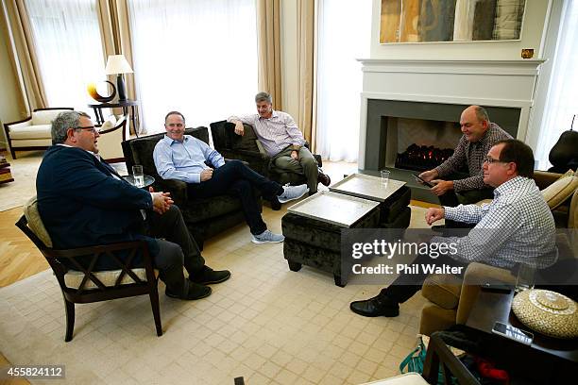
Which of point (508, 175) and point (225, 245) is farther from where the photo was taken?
point (225, 245)

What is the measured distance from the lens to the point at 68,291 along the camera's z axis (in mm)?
1926

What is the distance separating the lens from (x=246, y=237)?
3139 millimetres

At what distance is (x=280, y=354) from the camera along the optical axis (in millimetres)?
1884

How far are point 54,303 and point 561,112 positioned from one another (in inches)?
170

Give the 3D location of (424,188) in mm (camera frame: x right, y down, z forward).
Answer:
(1322, -41, 3701)

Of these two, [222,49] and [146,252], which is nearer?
[146,252]

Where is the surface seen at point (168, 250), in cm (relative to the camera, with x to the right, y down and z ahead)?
(-65, 31, 203)

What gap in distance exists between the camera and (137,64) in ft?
21.9

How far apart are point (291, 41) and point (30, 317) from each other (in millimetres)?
4193

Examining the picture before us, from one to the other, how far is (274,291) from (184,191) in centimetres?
101

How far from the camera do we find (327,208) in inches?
103

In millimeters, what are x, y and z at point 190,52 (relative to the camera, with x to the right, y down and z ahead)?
(-1570, -2232, 6039)

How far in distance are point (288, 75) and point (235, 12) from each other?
48.0 inches

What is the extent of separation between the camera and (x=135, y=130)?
6637 mm

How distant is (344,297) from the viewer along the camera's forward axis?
233 cm

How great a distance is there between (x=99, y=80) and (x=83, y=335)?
20.0ft

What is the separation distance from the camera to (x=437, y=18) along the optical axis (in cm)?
348

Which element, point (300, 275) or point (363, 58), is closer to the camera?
point (300, 275)

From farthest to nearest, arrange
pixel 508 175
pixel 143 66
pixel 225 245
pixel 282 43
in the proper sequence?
pixel 143 66 > pixel 282 43 > pixel 225 245 > pixel 508 175

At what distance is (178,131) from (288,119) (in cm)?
131

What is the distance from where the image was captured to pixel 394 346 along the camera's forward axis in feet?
6.29

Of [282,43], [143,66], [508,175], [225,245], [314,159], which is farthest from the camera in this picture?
[143,66]
